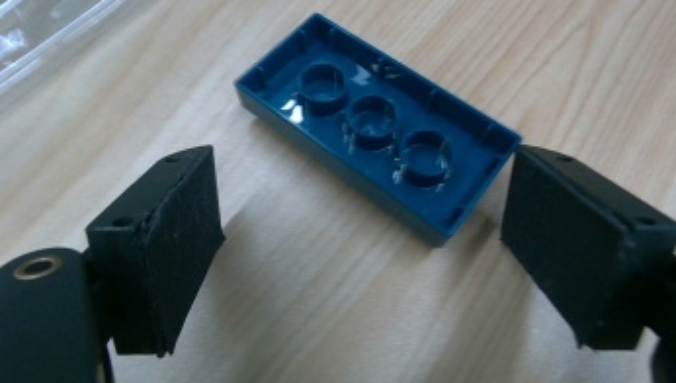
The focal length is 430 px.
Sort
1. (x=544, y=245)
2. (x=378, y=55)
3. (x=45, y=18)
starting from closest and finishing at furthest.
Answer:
(x=544, y=245) < (x=378, y=55) < (x=45, y=18)

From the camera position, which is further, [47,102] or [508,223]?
[47,102]

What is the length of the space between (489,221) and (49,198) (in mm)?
112

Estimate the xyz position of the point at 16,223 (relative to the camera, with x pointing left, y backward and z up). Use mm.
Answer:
(81, -106, -8)

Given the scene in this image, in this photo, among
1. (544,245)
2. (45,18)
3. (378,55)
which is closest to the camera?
(544,245)

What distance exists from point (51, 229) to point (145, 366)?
0.043 meters

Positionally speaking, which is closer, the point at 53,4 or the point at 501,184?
the point at 501,184

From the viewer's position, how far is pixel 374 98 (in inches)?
4.12

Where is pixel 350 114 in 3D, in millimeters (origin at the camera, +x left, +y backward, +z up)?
(-3, -103, 19)

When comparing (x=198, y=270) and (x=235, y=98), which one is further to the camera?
(x=235, y=98)

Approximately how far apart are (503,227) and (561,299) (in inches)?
1.11

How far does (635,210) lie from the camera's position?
66 millimetres

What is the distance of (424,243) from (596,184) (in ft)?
0.134

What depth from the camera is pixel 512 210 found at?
9.2 cm

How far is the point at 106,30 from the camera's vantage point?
0.436 feet

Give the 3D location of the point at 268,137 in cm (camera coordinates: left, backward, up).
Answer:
(1.9, -11.6, 1.5)

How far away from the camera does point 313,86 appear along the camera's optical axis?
4.34 inches

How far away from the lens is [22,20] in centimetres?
13.4

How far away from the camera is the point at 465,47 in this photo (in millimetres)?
130

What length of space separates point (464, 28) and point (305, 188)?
0.242 feet

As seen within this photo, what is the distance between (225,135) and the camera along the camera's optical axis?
0.382 feet

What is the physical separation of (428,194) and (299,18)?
74 mm

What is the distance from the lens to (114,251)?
6.2 centimetres
